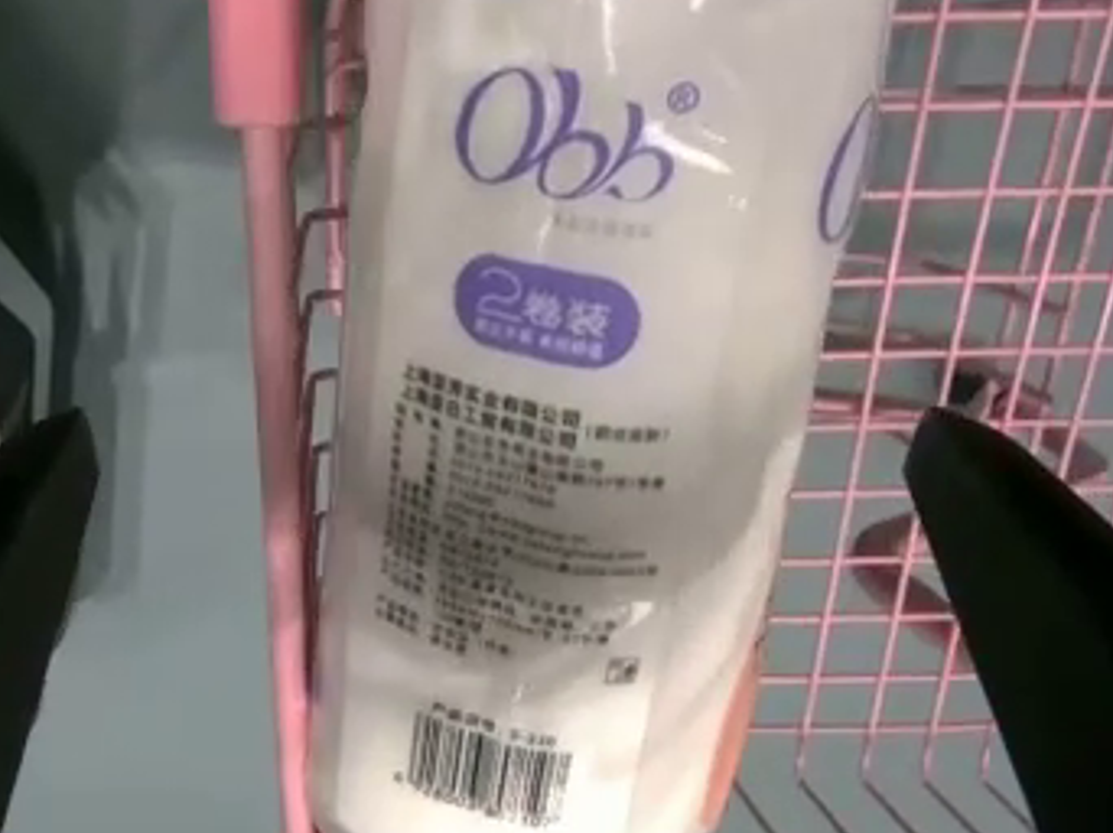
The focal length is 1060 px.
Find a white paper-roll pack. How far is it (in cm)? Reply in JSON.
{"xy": [580, 388], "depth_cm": 14.0}
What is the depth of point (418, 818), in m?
0.177
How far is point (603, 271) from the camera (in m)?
0.135
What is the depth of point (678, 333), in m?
0.138
